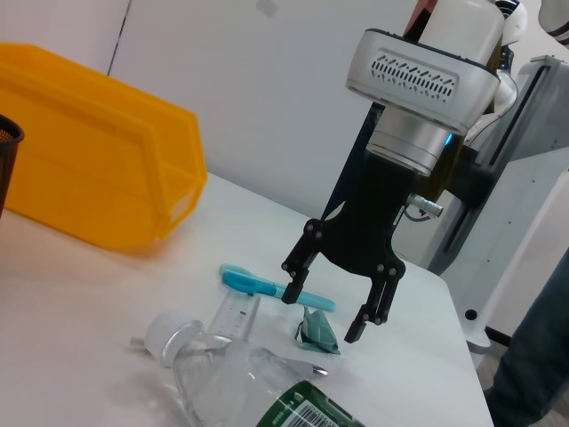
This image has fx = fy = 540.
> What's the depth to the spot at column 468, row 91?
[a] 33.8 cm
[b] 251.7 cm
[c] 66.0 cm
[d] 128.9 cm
[a] 33.8 cm
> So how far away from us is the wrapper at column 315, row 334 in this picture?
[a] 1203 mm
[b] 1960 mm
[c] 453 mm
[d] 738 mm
[c] 453 mm
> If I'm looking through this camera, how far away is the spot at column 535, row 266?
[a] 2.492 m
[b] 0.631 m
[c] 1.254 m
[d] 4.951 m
[a] 2.492 m
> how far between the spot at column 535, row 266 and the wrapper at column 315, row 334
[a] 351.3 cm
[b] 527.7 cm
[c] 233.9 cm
[c] 233.9 cm
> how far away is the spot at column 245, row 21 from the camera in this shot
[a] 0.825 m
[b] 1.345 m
[a] 0.825 m
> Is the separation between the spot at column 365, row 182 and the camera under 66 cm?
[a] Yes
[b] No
[a] Yes
